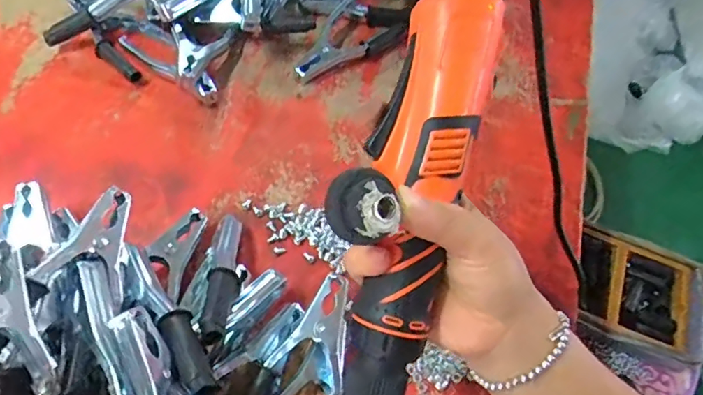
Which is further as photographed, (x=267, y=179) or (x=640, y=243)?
(x=640, y=243)

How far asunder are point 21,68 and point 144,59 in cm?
13.9

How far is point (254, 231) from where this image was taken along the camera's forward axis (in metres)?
0.501

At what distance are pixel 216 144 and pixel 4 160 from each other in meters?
0.214

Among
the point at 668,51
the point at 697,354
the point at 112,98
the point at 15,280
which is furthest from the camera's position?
the point at 668,51

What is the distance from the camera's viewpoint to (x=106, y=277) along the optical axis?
1.210 ft

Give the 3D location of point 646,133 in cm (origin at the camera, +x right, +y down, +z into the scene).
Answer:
(94.9, -20.6, 163.3)

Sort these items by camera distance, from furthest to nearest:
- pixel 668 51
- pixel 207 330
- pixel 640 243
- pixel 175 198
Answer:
pixel 668 51, pixel 640 243, pixel 175 198, pixel 207 330

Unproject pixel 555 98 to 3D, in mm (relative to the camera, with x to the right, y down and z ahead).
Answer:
(254, -123, 630)

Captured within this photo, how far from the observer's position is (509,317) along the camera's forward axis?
260mm

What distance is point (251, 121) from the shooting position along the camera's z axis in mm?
570

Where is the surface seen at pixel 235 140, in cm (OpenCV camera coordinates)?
(-12.7, -6.2, 55.5)

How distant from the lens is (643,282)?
0.830 m

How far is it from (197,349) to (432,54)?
24.7cm

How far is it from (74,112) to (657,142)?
67.33 inches

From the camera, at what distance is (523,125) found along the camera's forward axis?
569 mm

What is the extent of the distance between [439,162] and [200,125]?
38.3 centimetres

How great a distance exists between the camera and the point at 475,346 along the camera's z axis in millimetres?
270

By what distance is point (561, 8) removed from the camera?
73.5cm

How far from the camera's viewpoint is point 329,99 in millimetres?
590

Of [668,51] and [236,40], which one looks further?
[668,51]

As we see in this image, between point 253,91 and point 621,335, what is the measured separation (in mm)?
638

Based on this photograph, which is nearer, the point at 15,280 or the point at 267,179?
the point at 15,280
